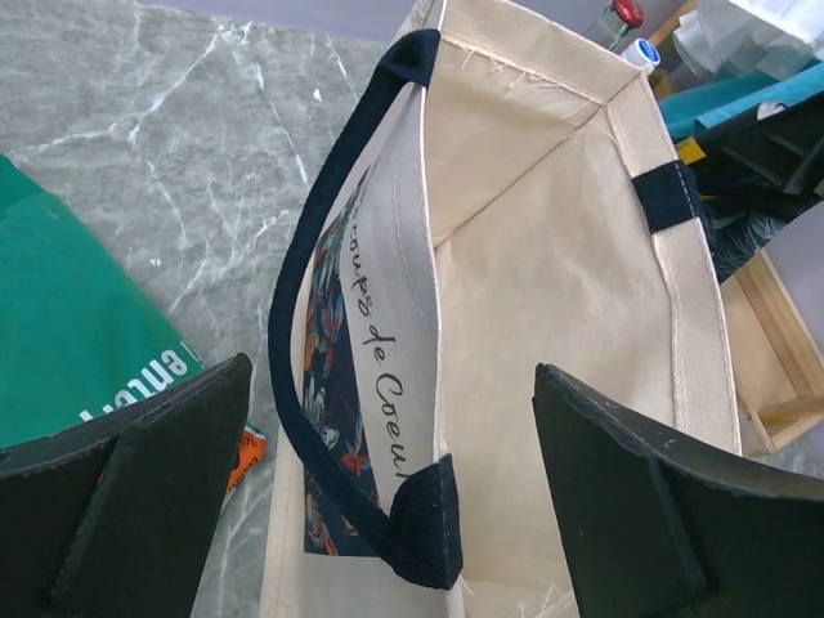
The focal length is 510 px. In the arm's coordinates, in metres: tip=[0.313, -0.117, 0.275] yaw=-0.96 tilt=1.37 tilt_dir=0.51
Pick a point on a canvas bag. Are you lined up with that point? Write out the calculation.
Canvas bag: pixel (498, 224)
Going straight down, the gripper lands at: (295, 443)
Offset right in the image ≈ 0.156 m
Offset up in the image ≈ 0.202 m
Image right, in the arm's axes = (cos(yaw), sin(yaw)) = (cos(-0.96), sin(-0.96)) = (0.574, -0.819)
Image up, in the arm's axes = (-sin(yaw), cos(yaw)) = (0.819, 0.574)
Move = offset right × image right + offset up × image up = 0.156 × (0.574, -0.819) + 0.202 × (0.819, 0.574) = (0.255, -0.012) m
Target = tip + move = (0.313, -0.117) + (0.255, -0.012) = (0.568, -0.129) m
Length of the move = √(0.255² + (-0.012)²) = 0.255 m
Lined up (within 0.02 m)? 0.255 ≥ 0.02, so no
